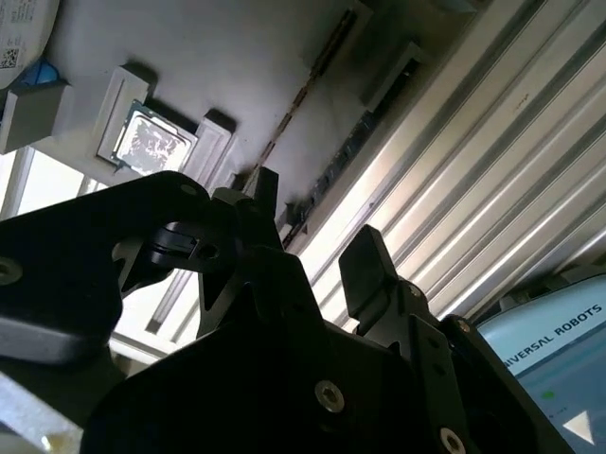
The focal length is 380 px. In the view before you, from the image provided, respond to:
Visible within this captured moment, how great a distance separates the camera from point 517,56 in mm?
194

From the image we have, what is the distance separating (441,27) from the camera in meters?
0.183

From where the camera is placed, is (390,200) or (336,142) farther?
(390,200)

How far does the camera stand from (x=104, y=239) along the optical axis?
80 millimetres

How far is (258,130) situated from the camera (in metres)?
0.206

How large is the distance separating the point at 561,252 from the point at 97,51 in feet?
1.005

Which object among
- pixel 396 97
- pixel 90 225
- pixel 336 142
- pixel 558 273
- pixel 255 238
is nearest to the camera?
pixel 90 225

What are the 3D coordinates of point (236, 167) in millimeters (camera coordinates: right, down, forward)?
(-38, -34, 216)

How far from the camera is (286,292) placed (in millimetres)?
84

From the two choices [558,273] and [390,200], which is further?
[558,273]

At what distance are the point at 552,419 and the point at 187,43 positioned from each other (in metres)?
0.369

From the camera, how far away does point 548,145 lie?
0.217 metres

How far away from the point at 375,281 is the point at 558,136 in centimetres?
16.6

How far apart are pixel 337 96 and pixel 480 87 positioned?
0.079m

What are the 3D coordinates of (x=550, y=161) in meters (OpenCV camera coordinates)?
(0.148, -0.039, 0.221)

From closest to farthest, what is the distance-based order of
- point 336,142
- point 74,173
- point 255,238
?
point 255,238 → point 336,142 → point 74,173

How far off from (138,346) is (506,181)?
296 mm

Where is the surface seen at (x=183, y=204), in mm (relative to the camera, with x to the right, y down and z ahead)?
(-32, -6, 101)

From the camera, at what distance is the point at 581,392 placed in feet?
0.907

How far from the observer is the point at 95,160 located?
0.208 m

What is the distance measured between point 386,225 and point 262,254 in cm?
16.2

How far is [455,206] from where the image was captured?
0.237 metres

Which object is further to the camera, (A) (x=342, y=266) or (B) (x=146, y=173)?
(B) (x=146, y=173)
